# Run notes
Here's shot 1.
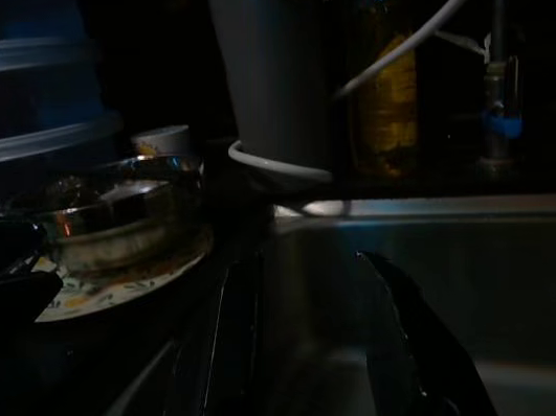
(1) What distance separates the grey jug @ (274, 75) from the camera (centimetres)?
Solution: 45.0
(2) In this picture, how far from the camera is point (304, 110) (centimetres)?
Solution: 46.6
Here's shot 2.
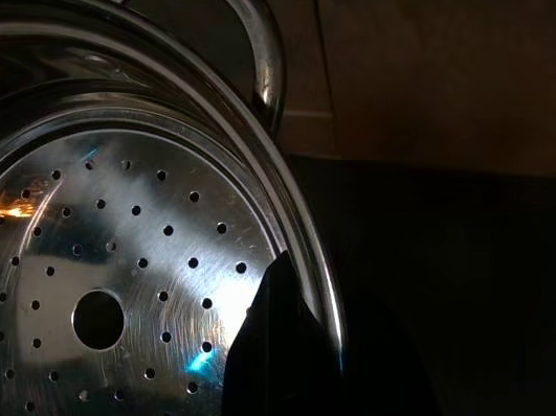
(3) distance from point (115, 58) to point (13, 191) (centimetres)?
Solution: 9.7
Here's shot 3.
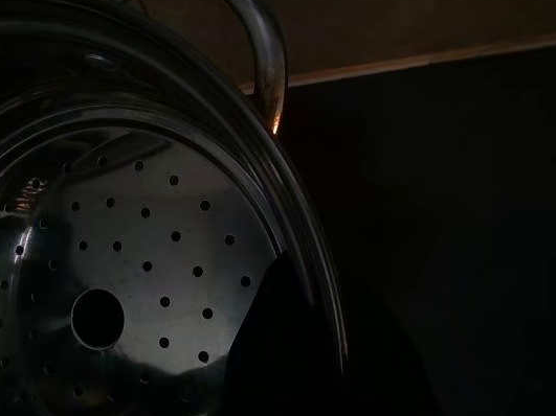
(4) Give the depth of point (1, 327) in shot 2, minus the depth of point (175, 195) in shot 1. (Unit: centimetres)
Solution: -15.6
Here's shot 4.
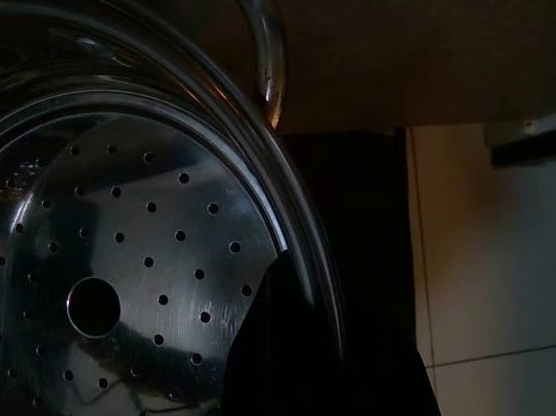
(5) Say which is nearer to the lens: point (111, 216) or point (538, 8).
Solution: point (111, 216)
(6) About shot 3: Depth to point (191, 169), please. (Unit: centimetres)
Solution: 16.6
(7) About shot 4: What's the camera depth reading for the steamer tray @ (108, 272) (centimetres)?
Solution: 16.4
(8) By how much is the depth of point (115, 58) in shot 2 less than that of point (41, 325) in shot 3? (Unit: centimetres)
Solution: 7.1
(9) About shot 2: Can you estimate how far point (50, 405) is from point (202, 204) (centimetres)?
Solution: 10.6
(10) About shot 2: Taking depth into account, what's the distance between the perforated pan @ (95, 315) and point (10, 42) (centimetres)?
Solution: 10.2
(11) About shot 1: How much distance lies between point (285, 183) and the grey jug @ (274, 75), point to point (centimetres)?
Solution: 11.9
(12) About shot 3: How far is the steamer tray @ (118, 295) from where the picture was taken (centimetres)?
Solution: 17.5
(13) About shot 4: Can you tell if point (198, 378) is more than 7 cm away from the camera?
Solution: yep
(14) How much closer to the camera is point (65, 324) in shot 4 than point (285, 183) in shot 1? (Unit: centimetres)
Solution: 31.6
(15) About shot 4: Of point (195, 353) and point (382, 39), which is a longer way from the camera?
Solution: point (382, 39)
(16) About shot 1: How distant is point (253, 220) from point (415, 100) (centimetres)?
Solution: 22.2
